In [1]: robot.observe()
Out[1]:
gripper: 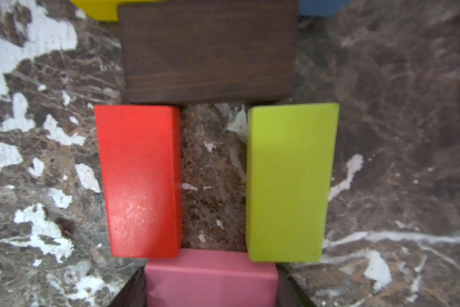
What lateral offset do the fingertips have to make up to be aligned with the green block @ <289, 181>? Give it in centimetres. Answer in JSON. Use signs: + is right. {"right_cm": 3.0}
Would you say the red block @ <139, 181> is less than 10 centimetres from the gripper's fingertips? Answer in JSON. {"result": true}
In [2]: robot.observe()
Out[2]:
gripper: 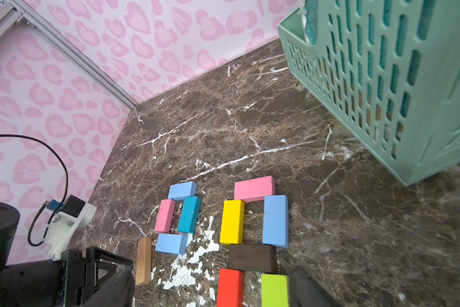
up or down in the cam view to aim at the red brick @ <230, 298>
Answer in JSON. {"result": "down"}
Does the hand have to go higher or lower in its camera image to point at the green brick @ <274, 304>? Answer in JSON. {"result": "down"}
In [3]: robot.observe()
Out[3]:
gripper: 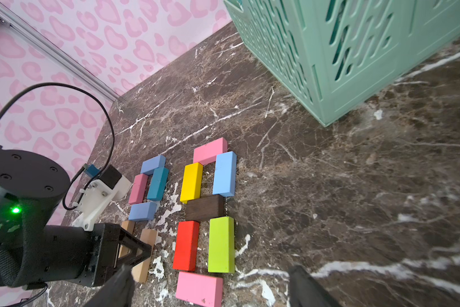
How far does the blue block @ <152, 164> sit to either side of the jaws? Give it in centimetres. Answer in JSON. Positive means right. {"right_cm": -12.3}
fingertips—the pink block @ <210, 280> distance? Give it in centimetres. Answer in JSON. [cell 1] {"result_cm": 1.4}
